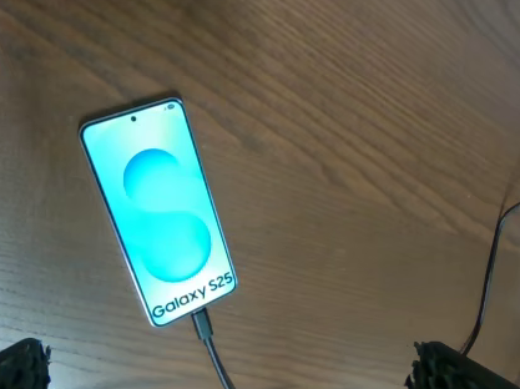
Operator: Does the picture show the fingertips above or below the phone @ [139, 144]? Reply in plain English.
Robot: In the picture, the fingertips are below the phone @ [139, 144].
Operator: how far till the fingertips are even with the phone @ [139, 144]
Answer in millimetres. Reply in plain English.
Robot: 181 mm more.
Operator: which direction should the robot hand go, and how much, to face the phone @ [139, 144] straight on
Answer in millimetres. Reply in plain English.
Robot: Move 57 mm left and 3 mm up.
